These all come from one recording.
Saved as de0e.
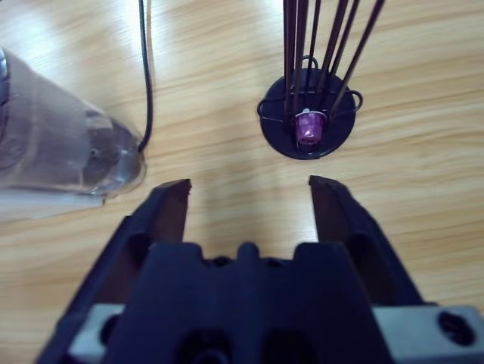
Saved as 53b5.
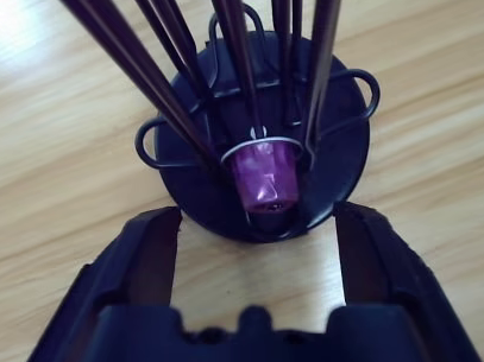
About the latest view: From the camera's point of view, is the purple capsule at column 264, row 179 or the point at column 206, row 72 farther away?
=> point at column 206, row 72
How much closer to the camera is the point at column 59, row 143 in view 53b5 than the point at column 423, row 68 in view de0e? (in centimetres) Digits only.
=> 5.1
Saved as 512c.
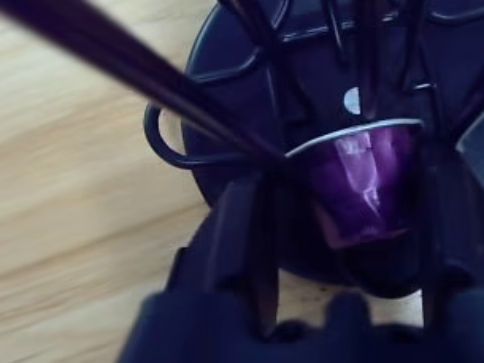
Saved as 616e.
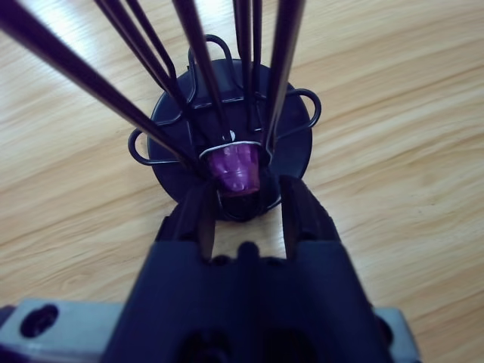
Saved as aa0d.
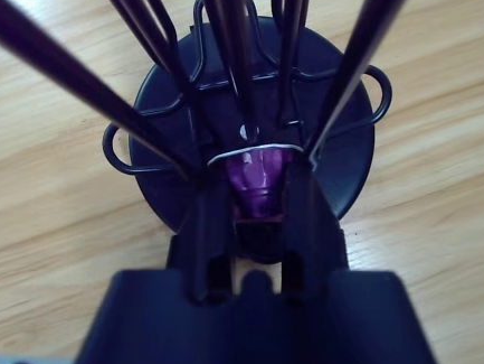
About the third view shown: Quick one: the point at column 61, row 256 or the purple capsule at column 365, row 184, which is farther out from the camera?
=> point at column 61, row 256
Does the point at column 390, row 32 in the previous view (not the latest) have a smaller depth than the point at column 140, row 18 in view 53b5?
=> yes
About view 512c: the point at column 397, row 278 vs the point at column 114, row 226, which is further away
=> point at column 114, row 226
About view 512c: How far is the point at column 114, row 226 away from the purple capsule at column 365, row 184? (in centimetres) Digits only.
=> 9.5
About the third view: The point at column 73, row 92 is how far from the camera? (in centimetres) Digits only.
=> 17.3
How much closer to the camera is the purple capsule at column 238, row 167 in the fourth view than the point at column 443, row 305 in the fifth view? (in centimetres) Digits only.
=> 2.9
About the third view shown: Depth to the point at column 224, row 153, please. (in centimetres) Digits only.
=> 14.8
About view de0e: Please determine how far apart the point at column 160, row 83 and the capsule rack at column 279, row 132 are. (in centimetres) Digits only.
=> 18.3
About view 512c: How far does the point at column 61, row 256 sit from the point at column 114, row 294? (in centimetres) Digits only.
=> 2.2
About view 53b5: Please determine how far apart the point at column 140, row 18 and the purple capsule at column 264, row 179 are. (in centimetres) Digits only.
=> 13.6
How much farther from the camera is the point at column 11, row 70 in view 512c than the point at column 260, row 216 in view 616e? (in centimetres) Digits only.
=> 2.7
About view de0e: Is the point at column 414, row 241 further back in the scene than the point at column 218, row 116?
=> no
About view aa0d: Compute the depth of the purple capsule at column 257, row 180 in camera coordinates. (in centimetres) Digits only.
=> 10.7
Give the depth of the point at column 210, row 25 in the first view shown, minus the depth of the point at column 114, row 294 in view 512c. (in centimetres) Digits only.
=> 14.5
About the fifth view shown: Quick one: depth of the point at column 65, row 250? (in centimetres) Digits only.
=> 15.8
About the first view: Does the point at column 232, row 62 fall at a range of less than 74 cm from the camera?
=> yes
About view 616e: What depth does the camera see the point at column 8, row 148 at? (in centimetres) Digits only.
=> 16.4
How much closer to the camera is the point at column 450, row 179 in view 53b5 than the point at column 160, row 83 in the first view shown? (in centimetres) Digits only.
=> 13.6
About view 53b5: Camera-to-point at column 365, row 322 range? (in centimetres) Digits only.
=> 5.6
